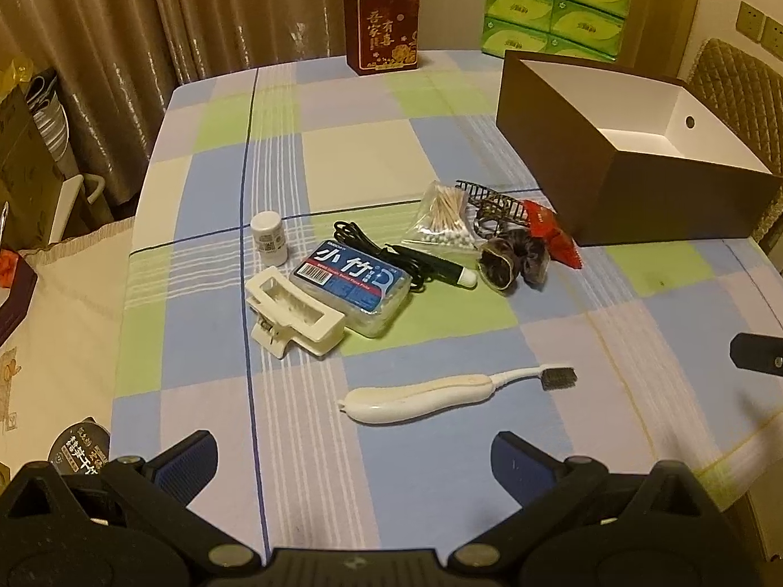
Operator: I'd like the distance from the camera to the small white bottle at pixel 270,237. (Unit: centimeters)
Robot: 34.4 centimeters or so.
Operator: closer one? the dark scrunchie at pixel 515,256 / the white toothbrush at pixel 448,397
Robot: Going with the white toothbrush.
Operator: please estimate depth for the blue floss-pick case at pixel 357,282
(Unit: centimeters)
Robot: It's 31.9 centimeters away.
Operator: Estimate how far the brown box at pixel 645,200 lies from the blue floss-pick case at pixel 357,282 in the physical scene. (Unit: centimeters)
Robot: I get 29.3 centimeters.
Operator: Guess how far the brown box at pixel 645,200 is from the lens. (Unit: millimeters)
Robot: 322 millimeters, roughly.
